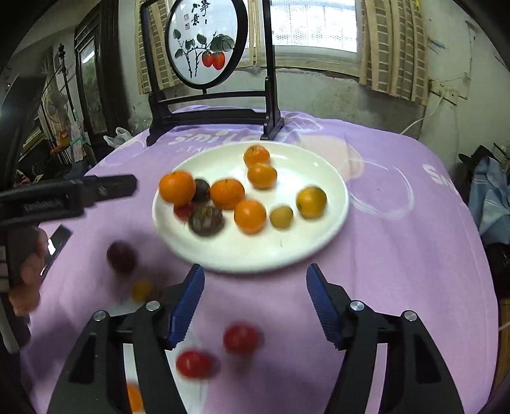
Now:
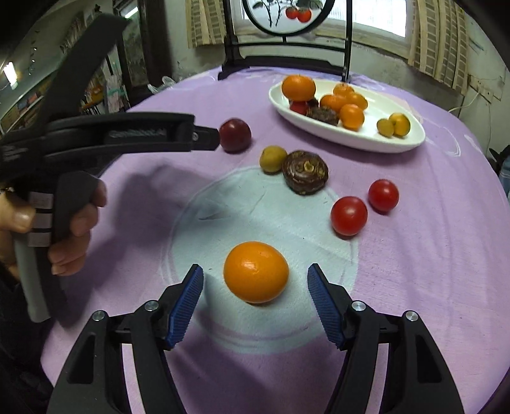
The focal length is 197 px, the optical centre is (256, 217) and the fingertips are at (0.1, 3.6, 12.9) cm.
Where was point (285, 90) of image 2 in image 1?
[162, 194]
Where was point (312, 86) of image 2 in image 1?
[190, 185]
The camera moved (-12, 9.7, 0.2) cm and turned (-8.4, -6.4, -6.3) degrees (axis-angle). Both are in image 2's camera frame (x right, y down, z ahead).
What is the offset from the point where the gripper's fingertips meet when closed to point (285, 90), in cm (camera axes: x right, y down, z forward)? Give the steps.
In image 1: (162, 194)
Lens distortion: too large to triangulate
Estimated depth ≈ 21.7 cm
Right of the camera ≈ 3.8 cm
Down from the camera ≈ -16.6 cm
From the fingertips = (right, down, depth) - fingertips = (3.8, -16.6, 21.7) - (0.1, 3.6, 12.9) = (3.7, -20.2, 8.8) cm
Would closing now pinch that exact spot? no
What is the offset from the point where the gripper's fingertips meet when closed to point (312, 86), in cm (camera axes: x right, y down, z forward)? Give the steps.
In image 1: (190, 185)
Lens distortion: too large to triangulate
Estimated depth ≈ 20.6 cm
Right of the camera ≈ 7.3 cm
Down from the camera ≈ -16.9 cm
From the fingertips = (right, down, depth) - fingertips = (7.3, -16.9, 20.6) - (0.1, 3.6, 12.9) = (7.2, -20.5, 7.7) cm
Would closing now pinch that exact spot? no
